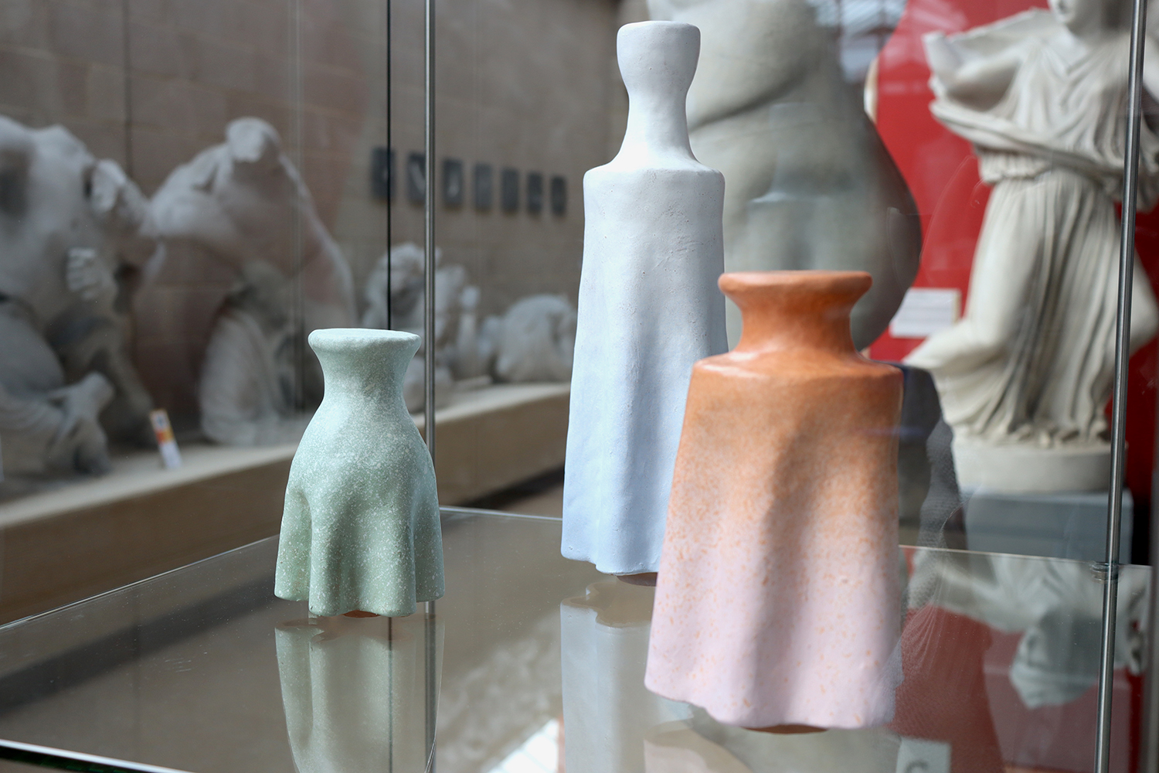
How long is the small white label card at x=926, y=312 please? 21 cm
